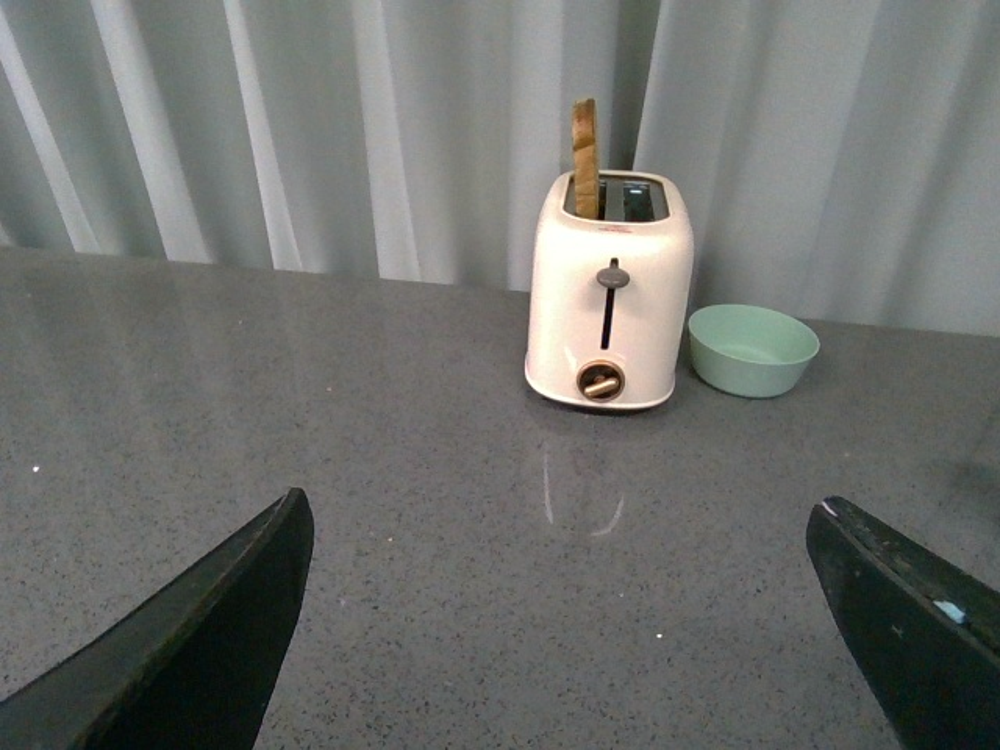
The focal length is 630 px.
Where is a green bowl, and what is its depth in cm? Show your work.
Position in the image: (766, 366)
Edge pixels: (691, 351), (817, 351)
Size in the image = 817 - 691 = 126 px
True size ≈ 11.5 cm
Depth = focal length · true size / size in the image = 630 · 11.5 / 126 = 57.5 cm
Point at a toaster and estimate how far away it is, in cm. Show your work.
Position in the image: (613, 272)
Edge pixels: (531, 282), (688, 296)
Size in the image = √((688 - 531)² + (296 - 282)²) = 158 px
True size ≈ 12.5 cm
Depth = focal length · true size / size in the image = 630 · 12.5 / 158 = 49.8 cm
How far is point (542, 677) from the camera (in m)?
0.337
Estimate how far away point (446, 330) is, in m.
0.692
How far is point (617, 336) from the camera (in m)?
0.494
